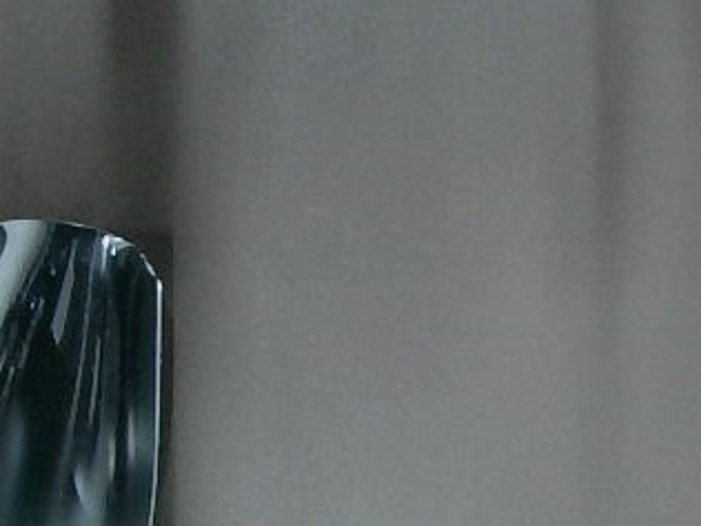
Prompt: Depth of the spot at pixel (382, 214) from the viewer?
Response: 35 cm from the camera.

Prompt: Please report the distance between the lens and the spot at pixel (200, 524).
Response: 35 cm from the camera.

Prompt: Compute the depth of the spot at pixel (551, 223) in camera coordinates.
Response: 36 cm.

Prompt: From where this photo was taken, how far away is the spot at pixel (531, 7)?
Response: 36 cm, roughly.

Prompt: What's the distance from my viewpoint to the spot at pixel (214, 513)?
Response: 35 cm, roughly.

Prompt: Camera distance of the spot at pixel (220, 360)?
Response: Estimated at 35 cm.

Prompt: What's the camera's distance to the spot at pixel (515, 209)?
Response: That's 36 cm.

